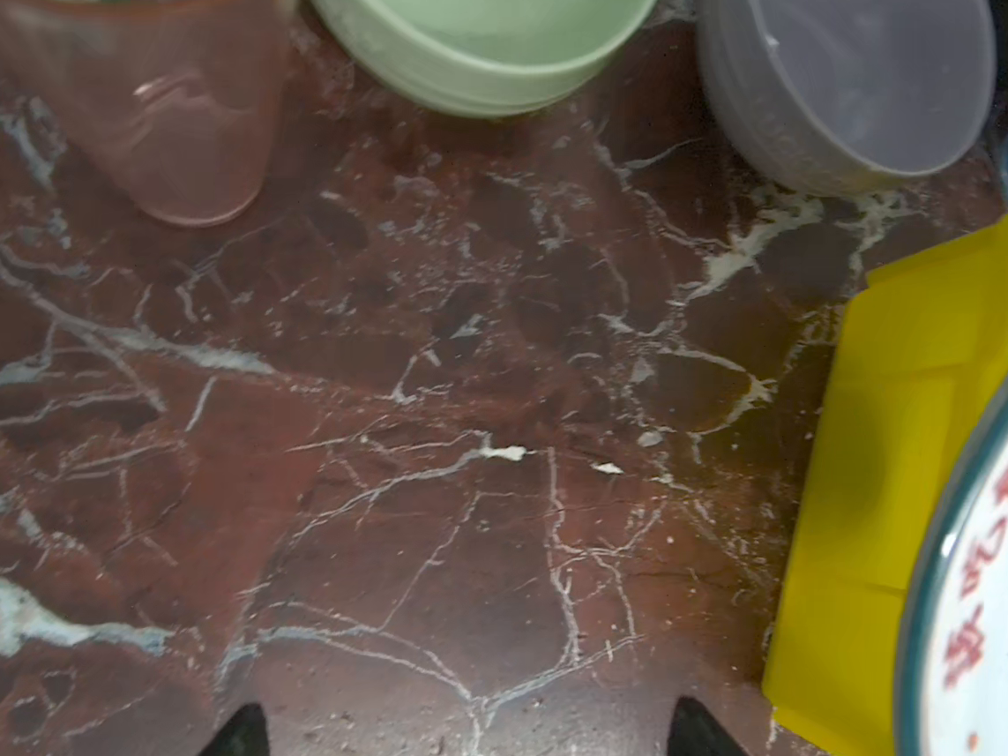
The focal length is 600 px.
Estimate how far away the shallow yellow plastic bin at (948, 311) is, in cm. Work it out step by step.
Physical size ≈ 23.4 cm
Opposite edges: (799, 734), (997, 223)
Size in the image = √((997 - 799)² + (734 - 223)²) = 548 px
Distance = focal length · physical size / size in the image = 600 · 23.4 / 548 = 25.6 cm
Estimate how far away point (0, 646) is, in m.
0.210
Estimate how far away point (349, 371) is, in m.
0.256
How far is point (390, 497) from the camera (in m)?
0.255
